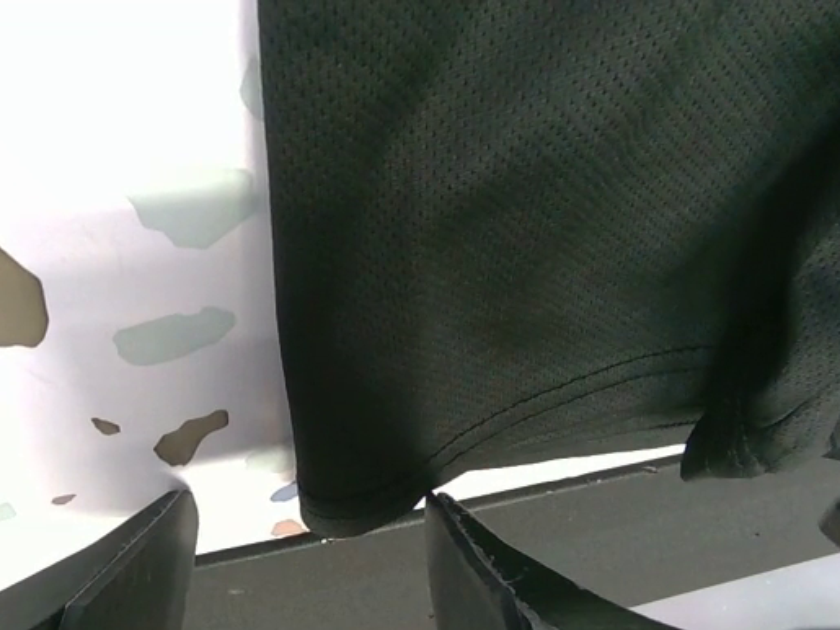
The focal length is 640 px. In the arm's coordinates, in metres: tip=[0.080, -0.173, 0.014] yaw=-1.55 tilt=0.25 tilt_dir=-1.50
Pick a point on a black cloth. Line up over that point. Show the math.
Black cloth: at (563, 219)
Where the gripper would land: (308, 502)
Error right in the image ~ 0.045 m
Error up in the image ~ 0.068 m
Image right, in the arm's axes = (cos(yaw), sin(yaw)) = (cos(-1.55), sin(-1.55)) = (0.021, -1.000)
Image up, in the arm's axes = (-sin(yaw), cos(yaw)) = (1.000, 0.021)
Move = error right * image right + error up * image up = 0.045 * (0.021, -1.000) + 0.068 * (1.000, 0.021) = (0.069, -0.044) m
Goal = tip + move = (0.080, -0.173) + (0.069, -0.044) = (0.149, -0.217) m
Length of the move = sqrt(0.069**2 + (-0.044)**2) = 0.082 m
Lined up before the move (within 0.02 m)? 0.082 >= 0.02, so no
